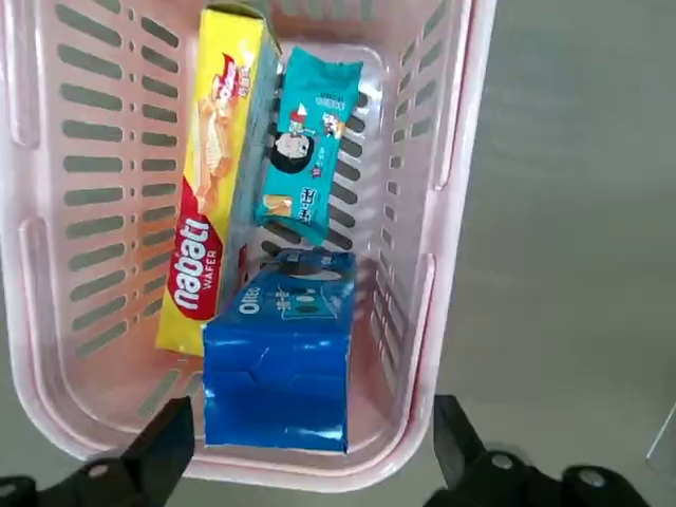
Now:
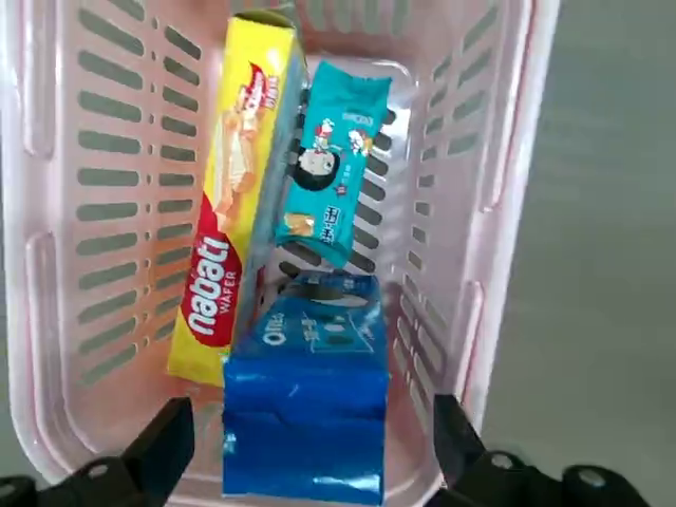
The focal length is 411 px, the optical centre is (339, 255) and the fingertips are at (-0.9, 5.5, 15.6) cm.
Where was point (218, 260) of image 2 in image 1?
[199, 240]
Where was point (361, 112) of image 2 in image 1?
[334, 97]
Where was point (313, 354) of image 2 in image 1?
[283, 321]
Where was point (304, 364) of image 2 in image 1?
[275, 330]
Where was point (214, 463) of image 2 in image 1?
[199, 424]
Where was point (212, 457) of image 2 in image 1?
[198, 421]
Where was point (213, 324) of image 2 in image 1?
[197, 299]
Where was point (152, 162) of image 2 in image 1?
[135, 148]
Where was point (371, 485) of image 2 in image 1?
[336, 434]
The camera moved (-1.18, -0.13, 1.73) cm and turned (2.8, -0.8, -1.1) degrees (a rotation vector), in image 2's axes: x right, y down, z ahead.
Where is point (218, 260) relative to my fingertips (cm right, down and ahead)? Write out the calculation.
Same point in image 1: (199, 240)
Lens distortion: small
With the camera's turn undone = (199, 240) rotated by (-2.8, 0.8, 1.1) degrees = (206, 257)
Disparity in x = 206 − 218 = -12 px
Pixels from centre = 206 − 339 = -133 px
Depth = (focal length × move right − pixels from centre × move ahead) / disparity = (411 × (-1.18) − (-133) × 1.73) / (-12) = (-484.98 − (-230.09)) / (-12) = -254.89 / (-12) = 21.2 cm
Right of the camera = (x − centre x) × depth / focal length = (218 − 339) × 21.2 / 411 = -6.2 cm
Down from the camera = (y − centre y) × depth / focal length = (260 − 255) × 21.2 / 411 = 0.3 cm
Offset = (right, down, depth) − fingertips = (-6.2, 0.3, 21.2) − (-0.9, 5.5, 15.6) = (-5.3, -5.2, 5.6) cm
Is that point where the fingertips would close? no
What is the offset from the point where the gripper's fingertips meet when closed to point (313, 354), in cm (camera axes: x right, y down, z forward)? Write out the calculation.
Same point in image 1: (283, 321)
Lens distortion: small
With the camera's turn undone = (283, 321) rotated by (-2.8, 0.8, 1.1) degrees = (287, 341)
Disparity in x = 287 − 313 = -26 px
Pixels from centre = 287 − 339 = -52 px
Depth = (focal length × move right − pixels from centre × move ahead) / disparity = (411 × (-1.18) − (-52) × 1.73) / (-26) = (-484.98 − (-89.96)) / (-26) = -395.02 / (-26) = 15.2 cm
Right of the camera = (x − centre x) × depth / focal length = (313 − 339) × 15.2 / 411 = -1.0 cm
Down from the camera = (y − centre y) × depth / focal length = (354 − 255) × 15.2 / 411 = 3.7 cm
Offset = (right, down, depth) − fingertips = (-1.0, 3.7, 15.2) − (-0.9, 5.5, 15.6) = (-0.1, -1.8, -0.4) cm
Is that point where the fingertips would close? no
